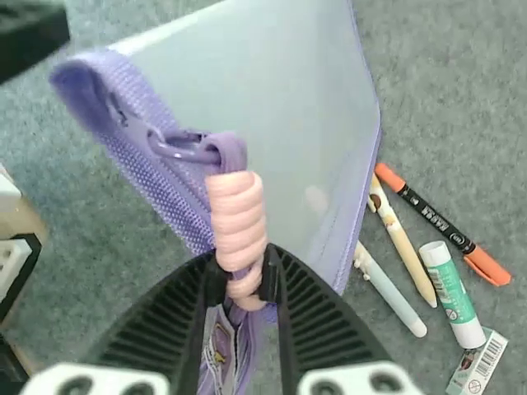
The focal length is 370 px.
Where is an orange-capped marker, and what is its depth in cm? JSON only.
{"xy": [478, 259], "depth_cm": 28.6}
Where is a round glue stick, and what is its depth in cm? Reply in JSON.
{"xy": [434, 253], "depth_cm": 27.6}
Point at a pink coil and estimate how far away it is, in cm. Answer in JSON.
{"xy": [236, 253], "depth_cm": 11.8}
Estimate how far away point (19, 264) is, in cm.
24.2
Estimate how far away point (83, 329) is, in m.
0.250
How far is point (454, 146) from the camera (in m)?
0.299
